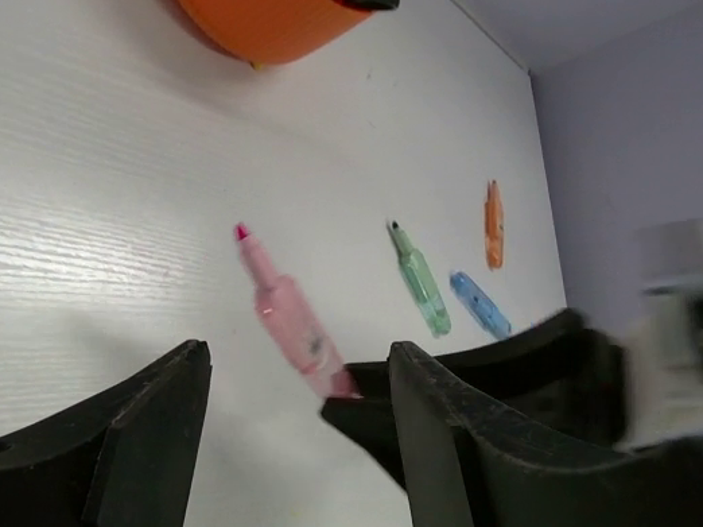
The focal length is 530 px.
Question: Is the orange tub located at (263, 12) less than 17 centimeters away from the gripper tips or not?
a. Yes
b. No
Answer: b

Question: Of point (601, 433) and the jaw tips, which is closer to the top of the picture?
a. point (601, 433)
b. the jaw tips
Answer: b

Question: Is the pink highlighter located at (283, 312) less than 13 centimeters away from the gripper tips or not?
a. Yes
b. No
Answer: a

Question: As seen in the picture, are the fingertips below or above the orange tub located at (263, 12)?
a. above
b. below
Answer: b

